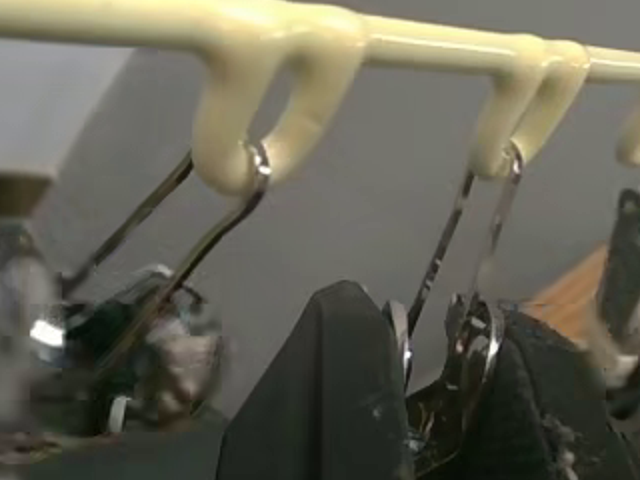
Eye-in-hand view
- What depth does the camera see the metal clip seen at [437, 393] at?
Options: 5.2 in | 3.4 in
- 3.4 in
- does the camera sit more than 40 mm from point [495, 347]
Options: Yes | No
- Yes
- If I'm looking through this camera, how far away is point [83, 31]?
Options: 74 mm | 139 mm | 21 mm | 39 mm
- 74 mm
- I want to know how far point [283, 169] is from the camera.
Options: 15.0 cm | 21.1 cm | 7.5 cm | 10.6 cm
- 10.6 cm
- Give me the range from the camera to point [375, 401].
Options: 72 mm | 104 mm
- 72 mm
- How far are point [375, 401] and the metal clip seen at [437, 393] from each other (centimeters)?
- 1.7 cm.
